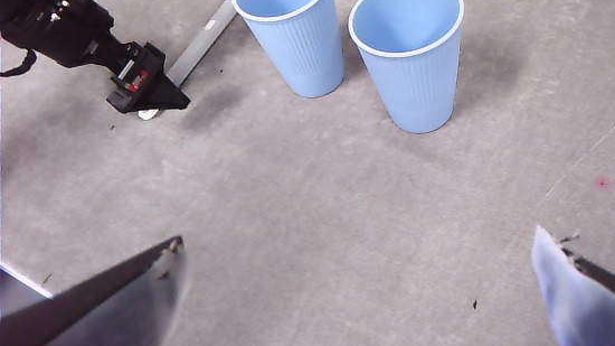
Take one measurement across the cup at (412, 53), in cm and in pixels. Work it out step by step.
True size ≈ 7.2 cm
Endpoints: (359, 48), (457, 58)
Size in the image = √((457 - 359)² + (58 - 48)²) = 99 px
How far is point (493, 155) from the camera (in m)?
0.403
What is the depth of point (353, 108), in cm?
46.1
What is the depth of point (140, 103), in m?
0.444
